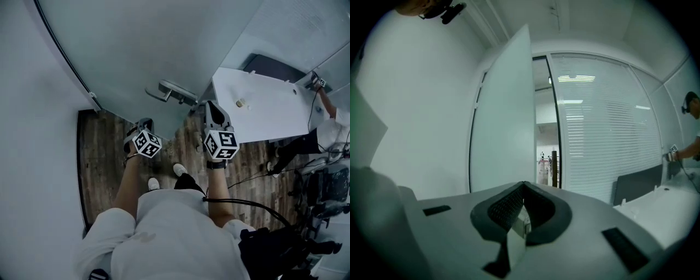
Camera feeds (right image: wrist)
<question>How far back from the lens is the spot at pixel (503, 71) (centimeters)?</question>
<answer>About 99 centimeters</answer>
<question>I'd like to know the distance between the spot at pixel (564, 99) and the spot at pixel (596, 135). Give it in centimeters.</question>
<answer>About 42 centimeters</answer>
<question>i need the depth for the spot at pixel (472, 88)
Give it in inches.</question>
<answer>About 43 inches</answer>
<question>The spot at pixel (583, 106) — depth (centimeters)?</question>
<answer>About 61 centimeters</answer>
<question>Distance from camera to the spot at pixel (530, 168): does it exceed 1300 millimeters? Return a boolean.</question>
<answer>False</answer>
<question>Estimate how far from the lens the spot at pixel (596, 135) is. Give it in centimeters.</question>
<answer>About 55 centimeters</answer>
